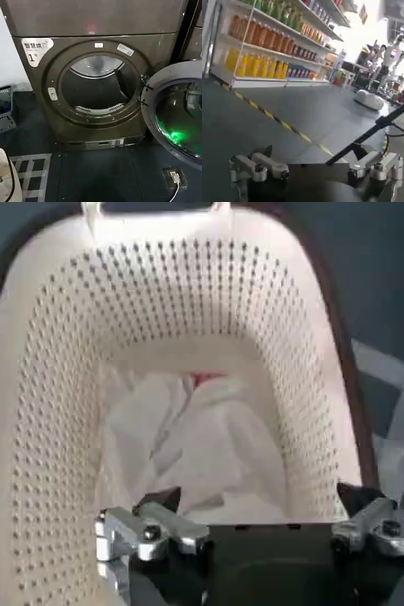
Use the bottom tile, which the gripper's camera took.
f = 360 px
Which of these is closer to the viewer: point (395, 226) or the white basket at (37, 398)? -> The white basket at (37, 398)
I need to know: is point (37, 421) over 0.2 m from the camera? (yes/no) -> Yes
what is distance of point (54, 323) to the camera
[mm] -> 438 mm
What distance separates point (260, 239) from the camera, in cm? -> 39.1 cm
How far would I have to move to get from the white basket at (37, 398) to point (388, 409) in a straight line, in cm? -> 47.1 cm
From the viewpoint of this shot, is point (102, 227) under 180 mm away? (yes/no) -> No
